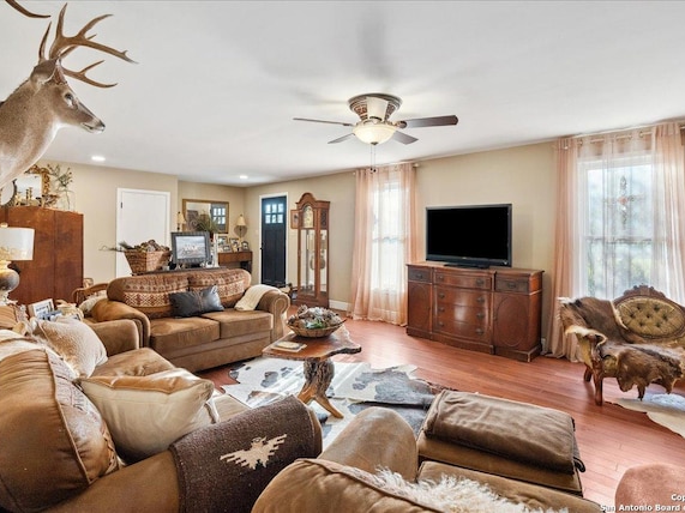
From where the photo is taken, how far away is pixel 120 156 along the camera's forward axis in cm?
526

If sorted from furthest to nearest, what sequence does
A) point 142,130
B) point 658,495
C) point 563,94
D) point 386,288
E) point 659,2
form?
point 386,288 > point 142,130 > point 563,94 > point 659,2 > point 658,495

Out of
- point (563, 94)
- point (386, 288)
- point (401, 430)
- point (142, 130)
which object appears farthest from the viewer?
point (386, 288)

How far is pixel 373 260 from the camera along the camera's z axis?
19.2 ft

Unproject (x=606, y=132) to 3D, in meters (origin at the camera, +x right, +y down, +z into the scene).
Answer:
(2.67, -1.26, 3.68)

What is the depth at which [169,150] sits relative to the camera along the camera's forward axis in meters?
4.85

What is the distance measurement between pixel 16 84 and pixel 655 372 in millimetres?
5127

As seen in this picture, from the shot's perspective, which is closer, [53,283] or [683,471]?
[683,471]

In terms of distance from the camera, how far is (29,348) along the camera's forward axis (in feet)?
4.94

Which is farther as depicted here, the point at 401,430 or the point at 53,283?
the point at 53,283

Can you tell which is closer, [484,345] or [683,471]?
[683,471]

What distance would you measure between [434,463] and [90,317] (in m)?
3.53

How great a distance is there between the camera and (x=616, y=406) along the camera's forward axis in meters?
2.83

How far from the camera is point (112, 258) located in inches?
248

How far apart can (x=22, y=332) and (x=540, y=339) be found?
447 cm

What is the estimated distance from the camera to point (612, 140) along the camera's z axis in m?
3.65

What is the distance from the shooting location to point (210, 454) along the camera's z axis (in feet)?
3.30

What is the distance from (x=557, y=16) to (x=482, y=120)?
1.65 meters

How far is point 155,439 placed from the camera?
1.08 m

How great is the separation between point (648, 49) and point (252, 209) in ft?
23.5

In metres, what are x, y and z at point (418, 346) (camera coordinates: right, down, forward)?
(0.90, 1.07, 4.38)

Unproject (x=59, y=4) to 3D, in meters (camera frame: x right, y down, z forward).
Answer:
(-1.35, -1.21, 1.83)

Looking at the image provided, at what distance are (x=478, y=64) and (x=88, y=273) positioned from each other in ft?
20.7
